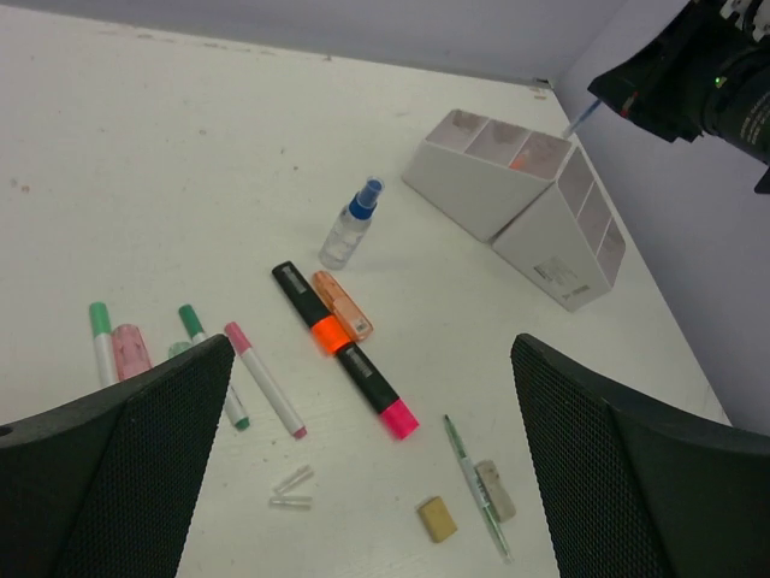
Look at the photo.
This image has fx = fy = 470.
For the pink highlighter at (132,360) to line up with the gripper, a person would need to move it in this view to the right.
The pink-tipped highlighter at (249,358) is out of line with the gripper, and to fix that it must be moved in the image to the right.
